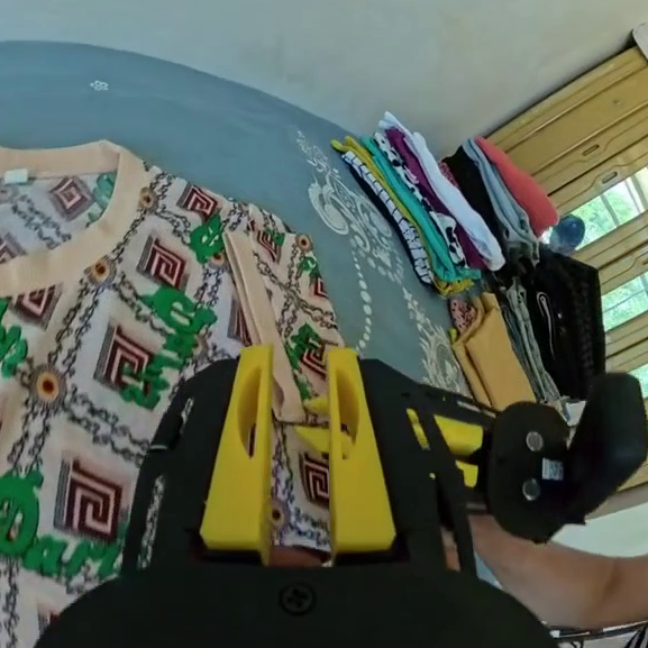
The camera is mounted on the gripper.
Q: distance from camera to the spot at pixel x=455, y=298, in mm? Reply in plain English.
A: From the lens, the spot at pixel x=455, y=298 is about 684 millimetres away.
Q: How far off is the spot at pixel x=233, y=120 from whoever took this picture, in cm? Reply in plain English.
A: From the viewpoint of this photo, the spot at pixel x=233, y=120 is 41 centimetres away.
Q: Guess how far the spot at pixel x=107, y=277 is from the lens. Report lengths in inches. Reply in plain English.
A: The spot at pixel x=107, y=277 lies at roughly 7 inches from the camera.
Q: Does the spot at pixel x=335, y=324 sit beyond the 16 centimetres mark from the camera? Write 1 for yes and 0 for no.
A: 1
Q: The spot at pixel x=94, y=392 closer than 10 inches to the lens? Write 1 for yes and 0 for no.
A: 1
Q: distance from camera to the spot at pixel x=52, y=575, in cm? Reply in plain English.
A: The spot at pixel x=52, y=575 is at a depth of 8 centimetres.
